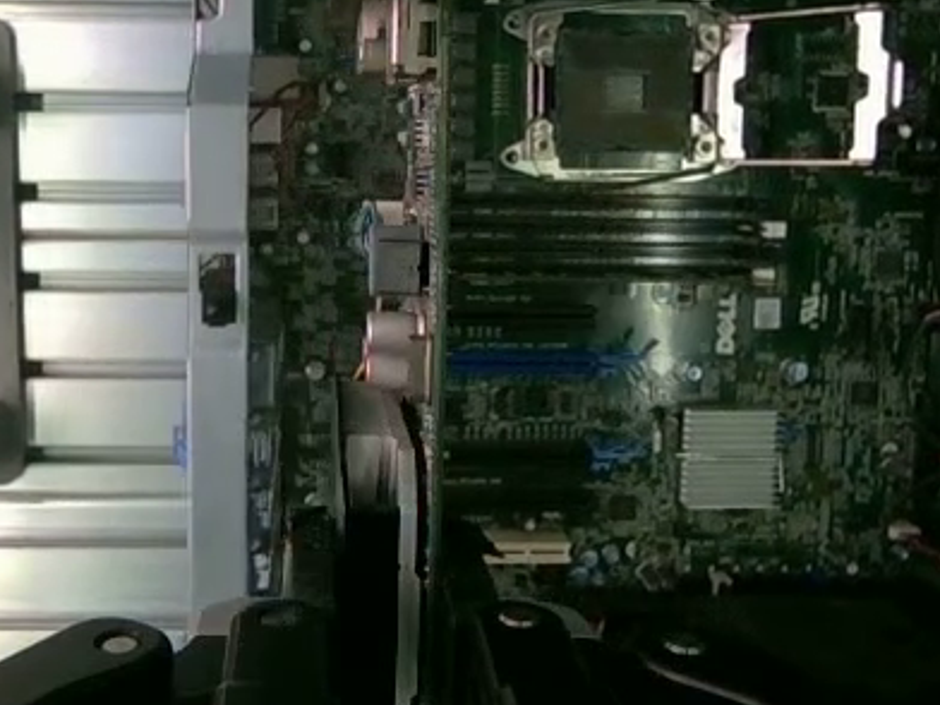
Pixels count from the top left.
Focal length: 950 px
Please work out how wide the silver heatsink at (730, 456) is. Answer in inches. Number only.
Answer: 1.7
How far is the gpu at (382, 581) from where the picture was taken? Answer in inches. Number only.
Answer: 5.2
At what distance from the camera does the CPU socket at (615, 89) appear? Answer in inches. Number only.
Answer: 15.7
